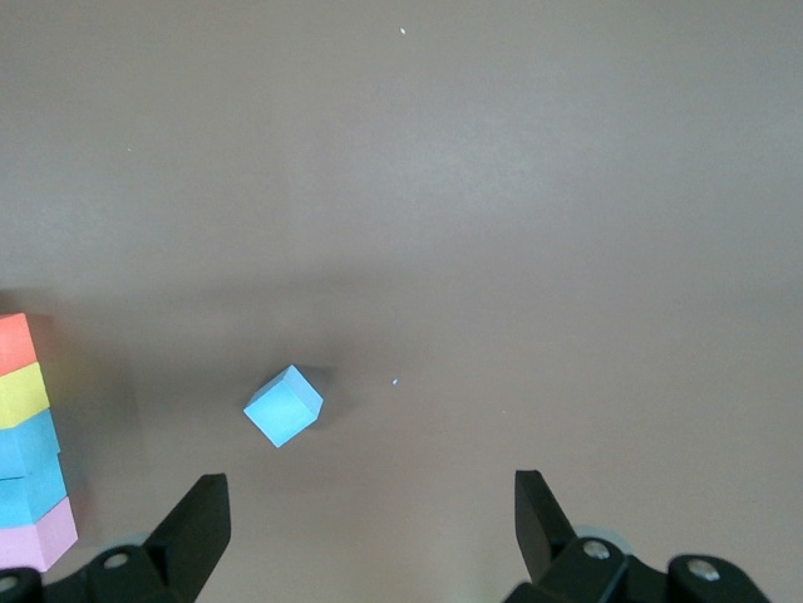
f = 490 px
the orange block at (18, 352) depth (centimetres) ... 56.4
width across the light blue block at (285, 407) (centimetres) ... 7.6
